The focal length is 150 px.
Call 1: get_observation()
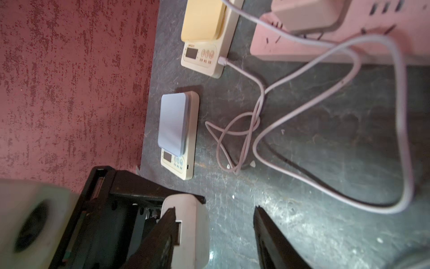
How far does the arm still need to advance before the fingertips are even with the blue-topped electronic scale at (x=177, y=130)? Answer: About 8.7 inches along the axis.
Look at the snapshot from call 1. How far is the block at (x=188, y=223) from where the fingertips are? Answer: It measures 0.7 inches.
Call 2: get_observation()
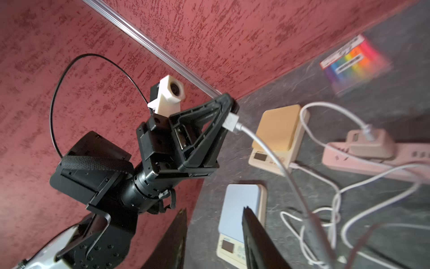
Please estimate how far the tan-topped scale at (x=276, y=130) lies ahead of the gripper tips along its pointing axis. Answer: 12.2 inches.
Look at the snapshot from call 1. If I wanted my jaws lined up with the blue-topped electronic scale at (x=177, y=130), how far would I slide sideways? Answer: Roughly 3.0 inches left for the blue-topped electronic scale at (x=177, y=130).
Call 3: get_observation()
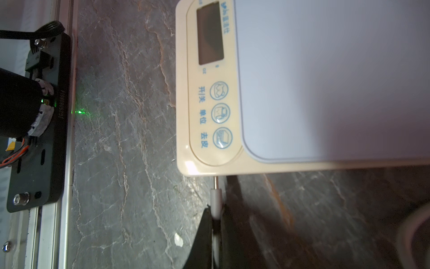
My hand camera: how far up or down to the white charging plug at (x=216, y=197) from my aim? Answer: A correction of 0.6 inches up.
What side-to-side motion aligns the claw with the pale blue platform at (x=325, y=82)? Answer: 2.1 inches right to line up with the pale blue platform at (x=325, y=82).
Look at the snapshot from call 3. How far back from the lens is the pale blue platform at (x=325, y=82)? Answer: Close to 2.8 inches.
